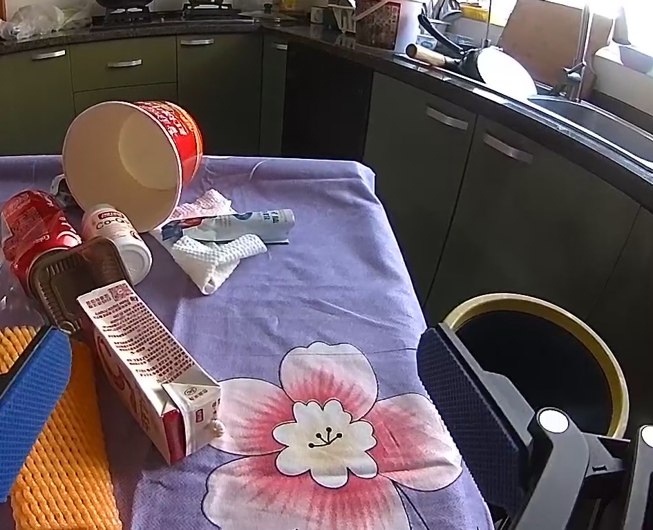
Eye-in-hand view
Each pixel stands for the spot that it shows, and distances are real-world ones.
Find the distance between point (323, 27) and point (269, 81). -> ~37.6 centimeters
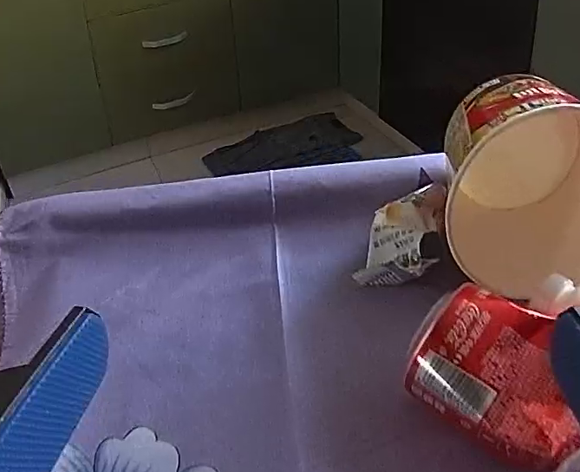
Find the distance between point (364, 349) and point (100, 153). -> ~165.8 centimeters
